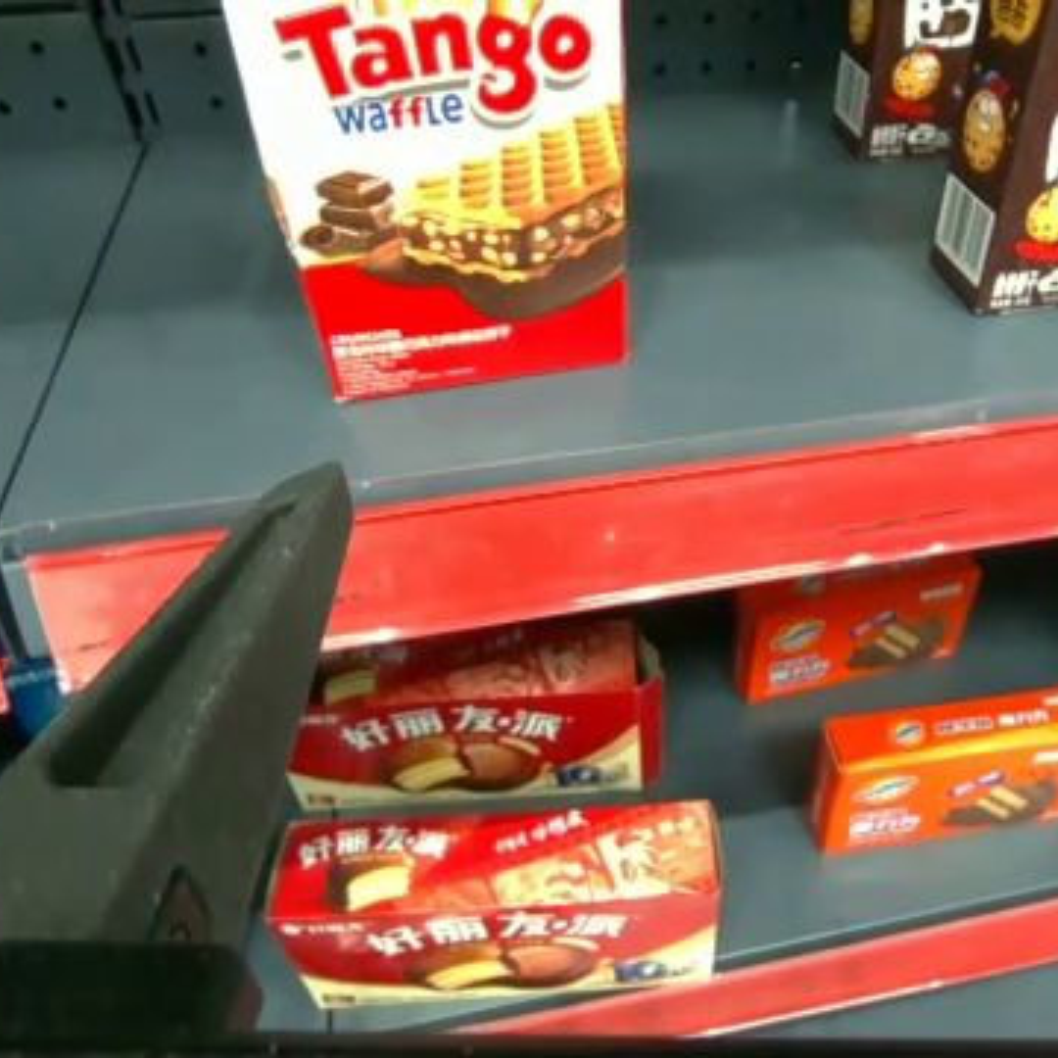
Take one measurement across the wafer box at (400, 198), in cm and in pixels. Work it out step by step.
Physical span ≈ 10.5 cm
Edges: (274, 201), (627, 195)
Span in pixels = √((627 - 274)² + (201 - 195)²) = 353 px
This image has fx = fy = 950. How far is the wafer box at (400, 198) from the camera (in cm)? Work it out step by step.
Distance from the camera = focal length × physical span / span in pixels = 950 × 10.5 / 353 = 28.3 cm
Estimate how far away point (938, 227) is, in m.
0.36
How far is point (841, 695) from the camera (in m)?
0.70
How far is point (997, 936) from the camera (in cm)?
58.2
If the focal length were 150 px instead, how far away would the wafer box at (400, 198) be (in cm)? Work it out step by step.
Distance from the camera = focal length × physical span / span in pixels = 150 × 10.5 / 353 = 4.5 cm
